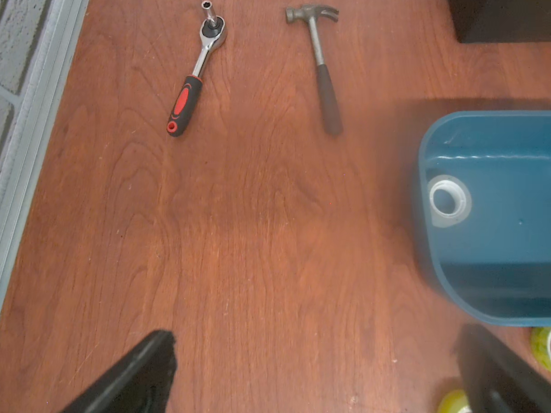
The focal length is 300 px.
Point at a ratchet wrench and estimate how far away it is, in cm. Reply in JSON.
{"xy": [213, 31], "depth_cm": 36.7}
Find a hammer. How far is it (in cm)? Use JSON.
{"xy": [306, 13], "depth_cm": 37.9}
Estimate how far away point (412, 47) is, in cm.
38.2
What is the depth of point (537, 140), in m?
0.307
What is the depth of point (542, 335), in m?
0.266
